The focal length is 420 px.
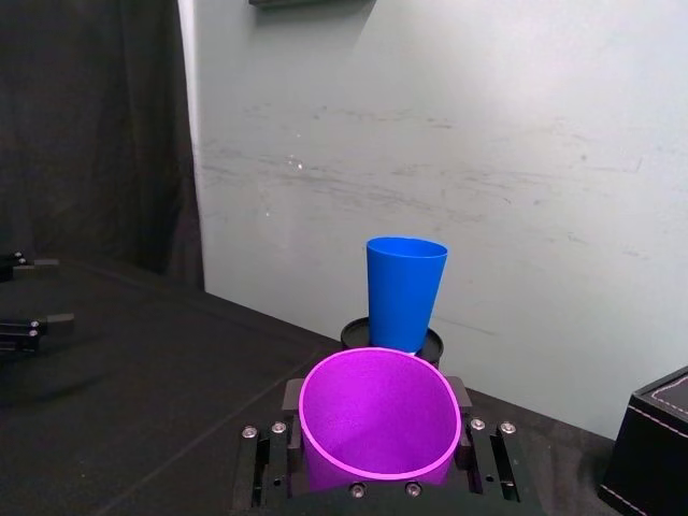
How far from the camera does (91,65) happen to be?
0.768m

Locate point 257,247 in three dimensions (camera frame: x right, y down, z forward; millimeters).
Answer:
(-200, -26, 990)

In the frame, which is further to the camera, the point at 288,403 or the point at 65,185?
the point at 65,185

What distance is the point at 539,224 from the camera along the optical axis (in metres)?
0.640

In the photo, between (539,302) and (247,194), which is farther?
(247,194)

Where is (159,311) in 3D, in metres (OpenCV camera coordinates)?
(-0.257, 0.073, 0.591)

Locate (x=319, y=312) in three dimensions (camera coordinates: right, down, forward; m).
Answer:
(-0.051, 0.117, 0.925)

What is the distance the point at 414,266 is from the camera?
305 mm

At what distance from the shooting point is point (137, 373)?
44.4 cm

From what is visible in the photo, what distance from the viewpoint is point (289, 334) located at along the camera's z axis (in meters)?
0.557

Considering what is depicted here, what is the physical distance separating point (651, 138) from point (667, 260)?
0.163 meters

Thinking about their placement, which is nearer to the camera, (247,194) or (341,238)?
(341,238)

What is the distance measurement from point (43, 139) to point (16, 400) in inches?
21.29

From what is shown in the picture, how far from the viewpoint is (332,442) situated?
0.167 meters

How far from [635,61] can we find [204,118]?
840mm

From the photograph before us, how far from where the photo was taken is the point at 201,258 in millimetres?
1098

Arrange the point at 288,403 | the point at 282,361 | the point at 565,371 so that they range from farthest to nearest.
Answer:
the point at 565,371 → the point at 282,361 → the point at 288,403

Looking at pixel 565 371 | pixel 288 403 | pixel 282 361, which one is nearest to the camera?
pixel 288 403

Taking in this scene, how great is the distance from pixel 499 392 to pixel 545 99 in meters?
0.483

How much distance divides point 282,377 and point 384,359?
1.054ft

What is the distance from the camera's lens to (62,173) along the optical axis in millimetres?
778

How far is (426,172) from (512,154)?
142mm

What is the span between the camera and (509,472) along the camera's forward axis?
4.92 inches
